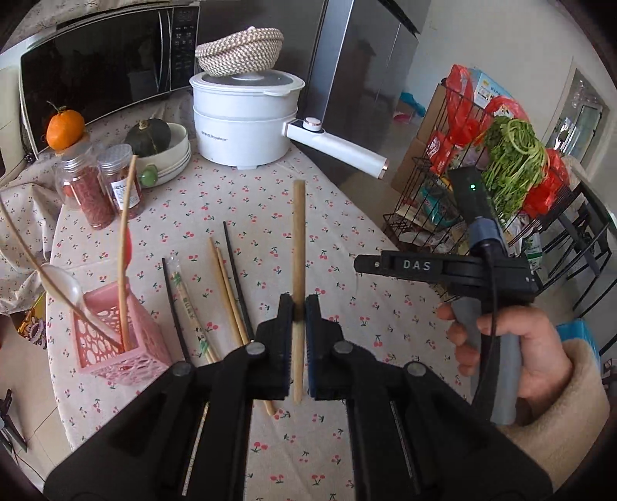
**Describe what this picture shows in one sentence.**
A black gripper holds a wooden chopstick upright over a table with a patterned cloth, where more chopsticks, a pink basket, jars and a white pot are set out, while a hand holds another device at the right.

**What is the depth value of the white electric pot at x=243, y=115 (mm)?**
364 millimeters

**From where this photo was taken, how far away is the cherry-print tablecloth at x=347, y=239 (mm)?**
394 millimeters

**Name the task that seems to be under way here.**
Picking up and sorting chopsticks

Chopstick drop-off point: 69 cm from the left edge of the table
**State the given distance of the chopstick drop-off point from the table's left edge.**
69 cm

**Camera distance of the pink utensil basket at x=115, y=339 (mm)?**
167 millimeters

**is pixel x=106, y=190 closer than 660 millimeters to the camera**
Yes

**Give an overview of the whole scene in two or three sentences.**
A table covered with a white cloth printed with small red motifs holds loose chopsticks, a pink basket with utensils, jars, stacked bowls and a white pot with a woven basket on top. A black gripper in the foreground grasps a wooden stick, and a hand at the right holds a device marked DAS. Behind the table are a microwave, a tall grey appliance and a wire rack with red bags and leafy greens.

